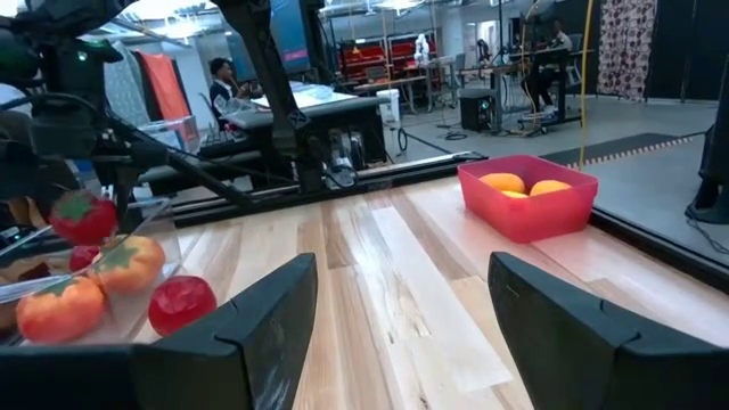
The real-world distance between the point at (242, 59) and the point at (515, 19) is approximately 159.4 inches.
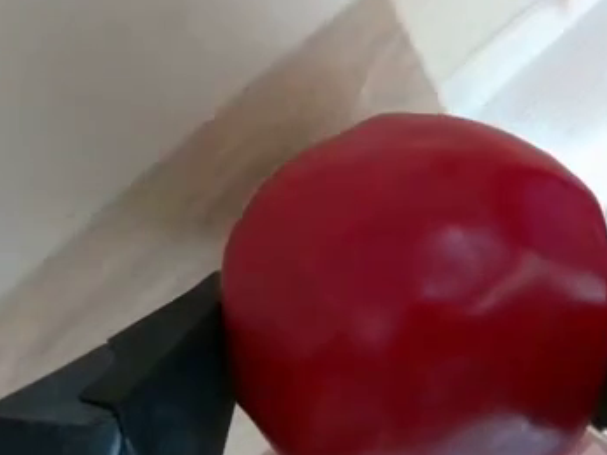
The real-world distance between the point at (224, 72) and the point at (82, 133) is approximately 1.1 inches.
